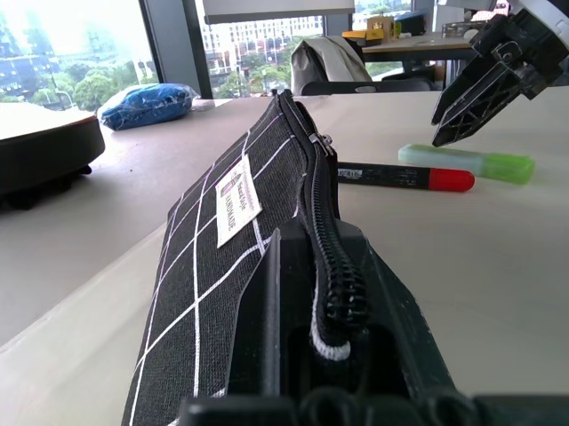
Is the zipper located at (322, 223) less than 60 mm away from where the picture was taken? (Y/N)
N
Would you say the spot at pixel (47, 402) is behind the spot at pixel (28, 239), depth-wise, from the camera's view? (Y/N)
N
How far is the spot at pixel (429, 204) from me, looking through this camera?
The spot at pixel (429, 204) is at a depth of 265 mm.
Looking at this photo, what's the depth of the spot at pixel (519, 67)?
From where the picture was taken, the spot at pixel (519, 67) is about 237 mm away.
Find the distance between the spot at pixel (250, 219) and the camera.
The distance between the lens and the spot at pixel (250, 219) is 145 mm.
Has the spot at pixel (384, 212) got more than 130 mm of space between it and the camera? (Y/N)
Y
What distance is the spot at pixel (510, 97) from the camera at?
The depth of the spot at pixel (510, 97) is 254 mm.
